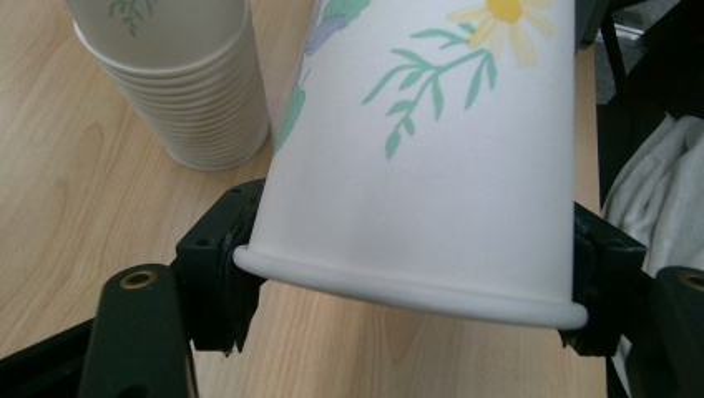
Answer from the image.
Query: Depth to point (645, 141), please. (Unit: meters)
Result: 0.306m
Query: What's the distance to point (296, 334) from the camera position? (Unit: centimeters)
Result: 20.2cm
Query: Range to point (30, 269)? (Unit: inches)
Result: 7.9in
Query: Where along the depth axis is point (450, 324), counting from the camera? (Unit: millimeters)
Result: 212mm
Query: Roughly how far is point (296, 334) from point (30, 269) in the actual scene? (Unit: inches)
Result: 6.1in
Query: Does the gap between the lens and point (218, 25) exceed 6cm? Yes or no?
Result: yes
